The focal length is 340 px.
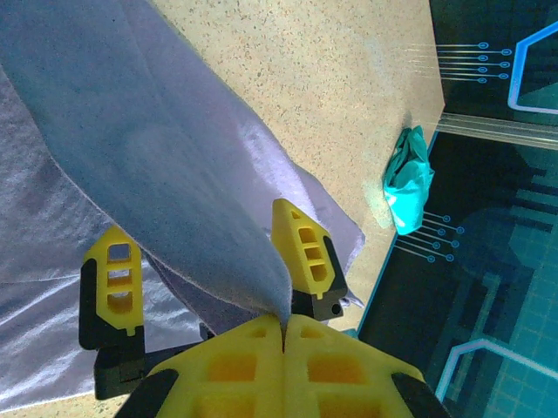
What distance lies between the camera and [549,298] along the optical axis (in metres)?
0.711

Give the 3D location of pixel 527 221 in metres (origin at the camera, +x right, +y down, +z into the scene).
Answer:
(0.571, 0.030, 0.770)

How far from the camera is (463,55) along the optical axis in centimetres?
67.6

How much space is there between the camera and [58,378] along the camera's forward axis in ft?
0.774

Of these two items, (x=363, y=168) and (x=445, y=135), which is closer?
(x=363, y=168)

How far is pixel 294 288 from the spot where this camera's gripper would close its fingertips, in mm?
111

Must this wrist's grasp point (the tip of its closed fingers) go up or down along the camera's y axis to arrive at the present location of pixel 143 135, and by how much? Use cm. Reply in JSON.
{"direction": "up", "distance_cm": 7.7}

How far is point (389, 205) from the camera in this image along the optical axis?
2.335 ft

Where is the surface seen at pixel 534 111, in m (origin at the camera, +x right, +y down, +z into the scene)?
(0.571, -0.216, 0.749)

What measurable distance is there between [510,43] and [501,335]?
0.594 meters

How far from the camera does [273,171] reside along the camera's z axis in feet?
1.160

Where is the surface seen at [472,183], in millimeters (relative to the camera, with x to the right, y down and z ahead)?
(491, -64, 852)

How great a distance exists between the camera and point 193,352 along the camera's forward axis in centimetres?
7.0

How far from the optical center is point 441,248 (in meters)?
0.841

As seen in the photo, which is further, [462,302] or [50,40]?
[462,302]

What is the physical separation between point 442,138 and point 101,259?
953 millimetres

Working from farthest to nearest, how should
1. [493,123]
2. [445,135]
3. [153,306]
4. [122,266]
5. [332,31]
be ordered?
1. [445,135]
2. [493,123]
3. [332,31]
4. [153,306]
5. [122,266]

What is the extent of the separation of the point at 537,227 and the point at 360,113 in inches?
22.15

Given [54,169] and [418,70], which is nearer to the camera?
[54,169]

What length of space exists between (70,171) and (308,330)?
154 mm

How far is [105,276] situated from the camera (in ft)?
0.509

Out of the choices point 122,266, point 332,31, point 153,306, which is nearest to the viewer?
point 122,266

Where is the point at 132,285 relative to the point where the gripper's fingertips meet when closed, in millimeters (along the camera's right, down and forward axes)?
(-70, 2, 64)

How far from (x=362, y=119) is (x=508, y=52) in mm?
363

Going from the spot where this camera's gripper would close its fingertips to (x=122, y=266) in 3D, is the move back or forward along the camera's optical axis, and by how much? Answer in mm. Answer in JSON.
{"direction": "forward", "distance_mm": 68}

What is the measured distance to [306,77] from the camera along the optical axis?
0.369m

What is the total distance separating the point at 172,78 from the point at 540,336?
852 millimetres
